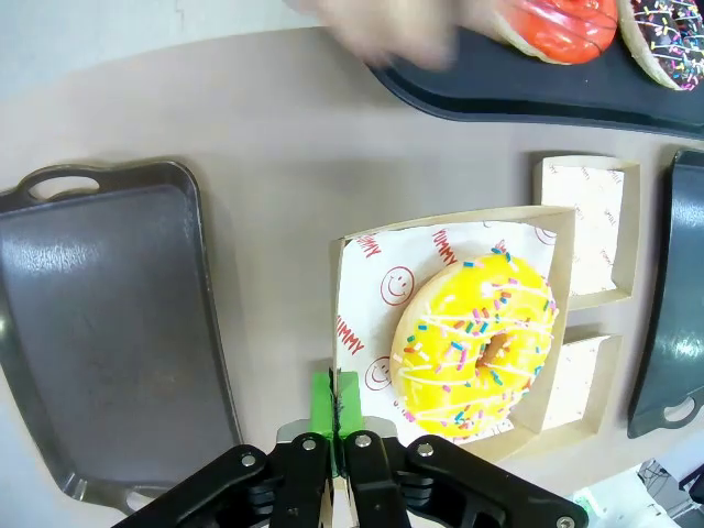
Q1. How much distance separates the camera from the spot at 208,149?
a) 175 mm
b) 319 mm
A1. b

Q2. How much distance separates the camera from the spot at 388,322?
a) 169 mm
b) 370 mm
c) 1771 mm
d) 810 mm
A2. a

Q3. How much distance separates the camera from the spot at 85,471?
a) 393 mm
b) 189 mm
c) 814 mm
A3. a

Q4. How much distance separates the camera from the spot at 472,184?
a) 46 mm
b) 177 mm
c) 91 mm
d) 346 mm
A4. d

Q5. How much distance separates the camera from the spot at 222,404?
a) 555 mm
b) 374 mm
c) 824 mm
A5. b

